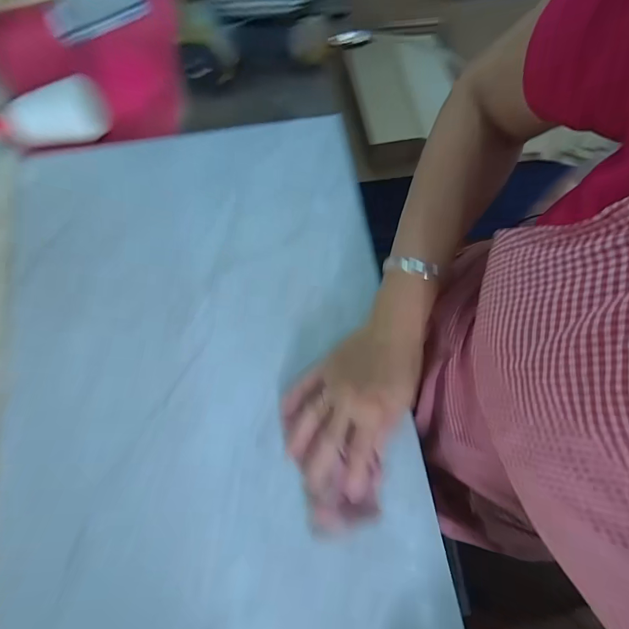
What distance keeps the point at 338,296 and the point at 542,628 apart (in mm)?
596

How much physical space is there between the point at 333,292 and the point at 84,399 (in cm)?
29.6

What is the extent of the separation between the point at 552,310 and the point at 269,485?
29.8cm

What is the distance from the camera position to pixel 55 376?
0.38 meters

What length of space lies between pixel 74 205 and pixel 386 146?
541 millimetres

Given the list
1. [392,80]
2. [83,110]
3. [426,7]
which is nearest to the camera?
[83,110]

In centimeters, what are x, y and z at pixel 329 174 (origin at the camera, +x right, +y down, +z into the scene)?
(1.9, -17.2, 41.4)

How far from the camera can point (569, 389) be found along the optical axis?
0.15 metres

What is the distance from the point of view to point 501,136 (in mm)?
266

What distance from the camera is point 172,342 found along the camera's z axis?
1.357 feet

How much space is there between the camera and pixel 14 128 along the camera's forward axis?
0.44 metres

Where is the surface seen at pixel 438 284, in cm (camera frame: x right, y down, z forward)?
(11.3, -2.8, 30.6)

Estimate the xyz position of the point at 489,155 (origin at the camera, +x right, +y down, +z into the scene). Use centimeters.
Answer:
(14.1, -12.8, 26.7)

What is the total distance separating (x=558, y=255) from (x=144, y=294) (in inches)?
16.10

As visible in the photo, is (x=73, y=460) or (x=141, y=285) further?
(x=141, y=285)

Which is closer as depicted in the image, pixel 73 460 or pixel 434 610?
pixel 434 610

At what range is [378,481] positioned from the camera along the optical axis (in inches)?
12.95

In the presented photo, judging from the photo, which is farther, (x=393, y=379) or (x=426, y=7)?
(x=426, y=7)

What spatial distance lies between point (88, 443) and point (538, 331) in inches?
16.16

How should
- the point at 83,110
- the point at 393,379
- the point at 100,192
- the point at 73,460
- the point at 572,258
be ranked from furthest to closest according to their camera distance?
the point at 83,110
the point at 100,192
the point at 73,460
the point at 393,379
the point at 572,258

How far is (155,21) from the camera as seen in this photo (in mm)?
519

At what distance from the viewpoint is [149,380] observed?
0.40 m

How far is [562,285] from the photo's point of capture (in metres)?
0.17
